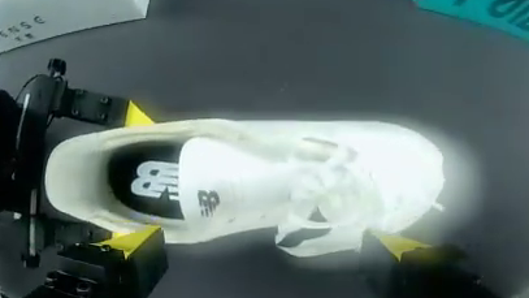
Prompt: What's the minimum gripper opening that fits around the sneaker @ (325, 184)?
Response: That'd be about 6.7 cm.

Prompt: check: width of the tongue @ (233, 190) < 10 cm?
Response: Yes.

